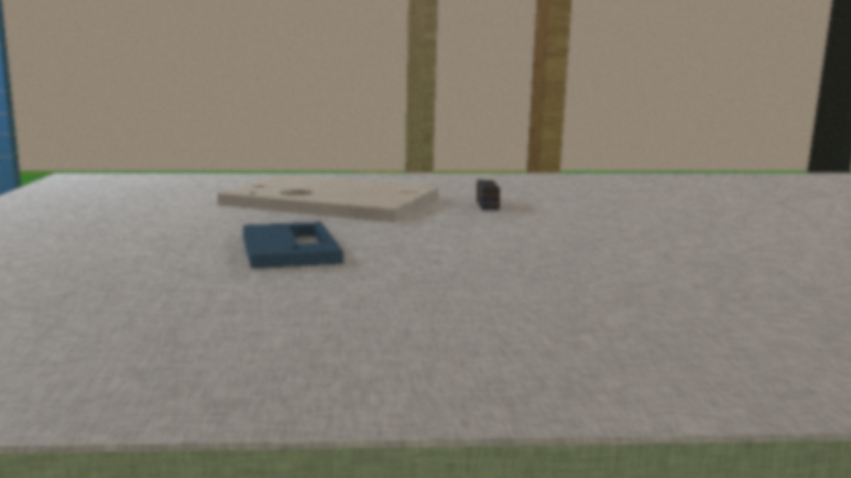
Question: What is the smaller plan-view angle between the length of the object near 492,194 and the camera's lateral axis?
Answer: ~88°

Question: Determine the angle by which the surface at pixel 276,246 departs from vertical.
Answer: ~89°

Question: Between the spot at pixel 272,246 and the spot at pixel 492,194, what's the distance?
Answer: ~0.275 meters

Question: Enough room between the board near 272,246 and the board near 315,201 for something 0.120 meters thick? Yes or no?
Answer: No

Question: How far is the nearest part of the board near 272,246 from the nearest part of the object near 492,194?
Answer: ~0.186 meters

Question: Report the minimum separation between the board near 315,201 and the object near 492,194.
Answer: ~0.041 meters

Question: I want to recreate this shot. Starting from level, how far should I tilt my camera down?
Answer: ~14°

